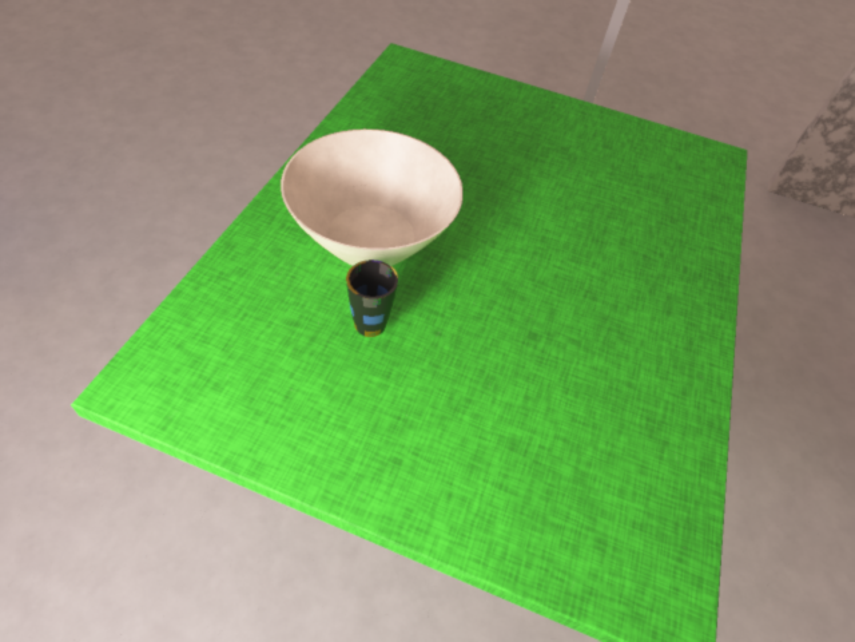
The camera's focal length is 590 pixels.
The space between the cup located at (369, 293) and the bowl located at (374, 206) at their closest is 10 mm.
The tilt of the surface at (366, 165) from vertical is 31 degrees.
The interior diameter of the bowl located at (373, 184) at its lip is 235 mm.
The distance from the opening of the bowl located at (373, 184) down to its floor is 94 mm.
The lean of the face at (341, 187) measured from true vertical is 33 degrees.
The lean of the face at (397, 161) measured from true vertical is 30 degrees.
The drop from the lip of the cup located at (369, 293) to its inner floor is 84 mm.
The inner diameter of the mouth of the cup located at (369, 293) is 55 mm.
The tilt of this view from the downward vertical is 38 degrees.
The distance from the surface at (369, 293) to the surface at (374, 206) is 197 mm.
